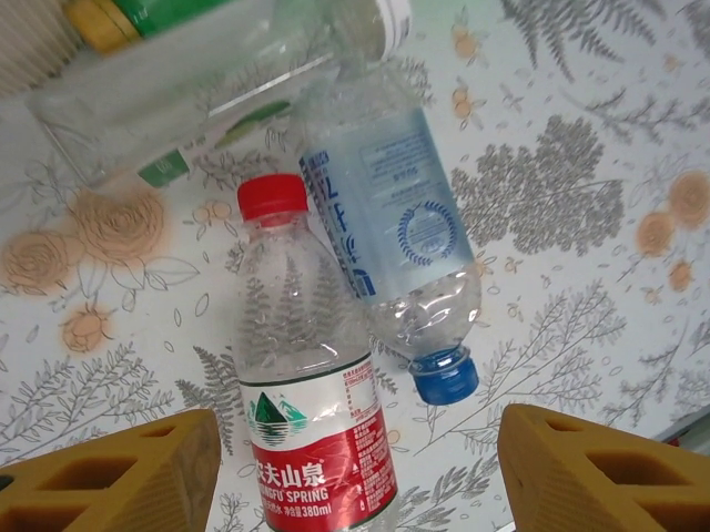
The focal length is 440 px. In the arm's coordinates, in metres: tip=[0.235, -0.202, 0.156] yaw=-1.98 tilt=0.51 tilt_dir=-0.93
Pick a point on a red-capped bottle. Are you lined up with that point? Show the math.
Red-capped bottle: pixel (302, 378)
Going straight down, the gripper lands at: (302, 351)
Offset right in the picture ≈ -0.001 m
Offset up in the picture ≈ -0.011 m
Picture right, in the arm's axes = (cos(yaw), sin(yaw)) = (cos(-1.98), sin(-1.98)) = (-0.398, -0.917)
Picture up, in the arm's axes = (-sin(yaw), cos(yaw)) = (0.917, -0.398)
Move = offset right × picture right + offset up × picture up = -0.001 × (-0.398, -0.917) + (-0.011) × (0.917, -0.398) = (-0.010, 0.005) m
Goal = tip + move = (0.235, -0.202) + (-0.010, 0.005) = (0.225, -0.197) m
Distance to move = √((-0.010)² + 0.005²) = 0.011 m
Lined up (within 0.02 m)? 0.011 < 0.02, so yes
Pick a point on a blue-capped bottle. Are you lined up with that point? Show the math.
Blue-capped bottle: pixel (388, 237)
Going straight down, the gripper lands at: (302, 351)
Offset right in the picture ≈ 0.039 m
Offset up in the picture ≈ 0.045 m
Picture right, in the arm's axes = (cos(yaw), sin(yaw)) = (cos(-1.98), sin(-1.98)) = (-0.398, -0.917)
Picture up, in the arm's axes = (-sin(yaw), cos(yaw)) = (0.917, -0.398)
Move = offset right × picture right + offset up × picture up = 0.039 × (-0.398, -0.917) + 0.045 × (0.917, -0.398) = (0.026, -0.054) m
Goal = tip + move = (0.235, -0.202) + (0.026, -0.054) = (0.261, -0.256) m
Distance to move = √(0.026² + (-0.054)²) = 0.060 m
Lined up (within 0.02 m)? 0.060 ≥ 0.02, so no
